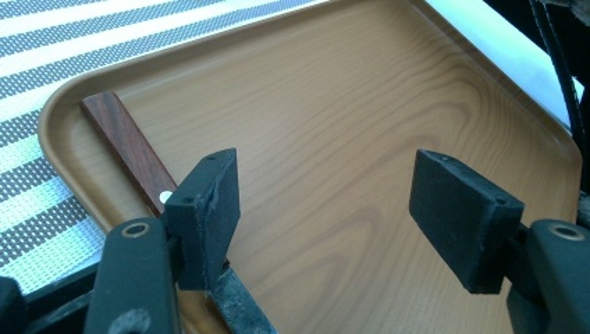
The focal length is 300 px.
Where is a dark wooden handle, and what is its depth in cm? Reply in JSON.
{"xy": [105, 112], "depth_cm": 13.5}
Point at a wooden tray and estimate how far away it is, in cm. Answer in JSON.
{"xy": [349, 84], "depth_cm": 22.8}
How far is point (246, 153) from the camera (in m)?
0.16
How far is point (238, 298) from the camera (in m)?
0.12
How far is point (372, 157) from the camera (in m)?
0.20
